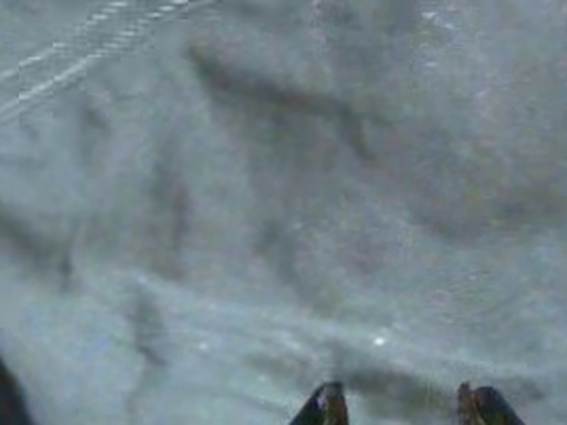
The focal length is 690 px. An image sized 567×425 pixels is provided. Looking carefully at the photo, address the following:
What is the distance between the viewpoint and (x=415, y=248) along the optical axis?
0.142 metres

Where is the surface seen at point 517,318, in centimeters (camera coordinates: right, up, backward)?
(4.8, -2.2, -13.5)

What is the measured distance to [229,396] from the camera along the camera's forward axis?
192mm

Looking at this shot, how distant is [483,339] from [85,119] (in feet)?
0.371

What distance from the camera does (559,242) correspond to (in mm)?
124

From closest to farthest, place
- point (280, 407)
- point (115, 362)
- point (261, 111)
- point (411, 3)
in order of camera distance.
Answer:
point (411, 3) → point (261, 111) → point (280, 407) → point (115, 362)

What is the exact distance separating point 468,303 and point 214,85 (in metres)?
0.072

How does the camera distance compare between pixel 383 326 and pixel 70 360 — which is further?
pixel 70 360

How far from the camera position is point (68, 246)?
20.7 centimetres

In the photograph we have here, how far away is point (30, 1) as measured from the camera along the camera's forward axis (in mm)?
178

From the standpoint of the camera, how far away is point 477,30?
0.117 m

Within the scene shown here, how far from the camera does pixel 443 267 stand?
14.0 centimetres

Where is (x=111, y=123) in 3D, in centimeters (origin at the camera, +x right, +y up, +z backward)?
(-4.1, 2.2, -18.0)

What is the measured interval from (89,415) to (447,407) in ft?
0.406

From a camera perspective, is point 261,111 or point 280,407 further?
point 280,407

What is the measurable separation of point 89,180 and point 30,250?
0.131 feet

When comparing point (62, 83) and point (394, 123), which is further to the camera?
point (62, 83)

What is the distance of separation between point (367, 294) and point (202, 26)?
69 mm

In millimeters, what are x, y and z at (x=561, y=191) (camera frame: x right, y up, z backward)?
(51, 4, -120)

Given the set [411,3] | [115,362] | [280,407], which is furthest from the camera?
[115,362]

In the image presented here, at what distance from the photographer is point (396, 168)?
0.137 metres

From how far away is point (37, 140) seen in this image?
0.658ft
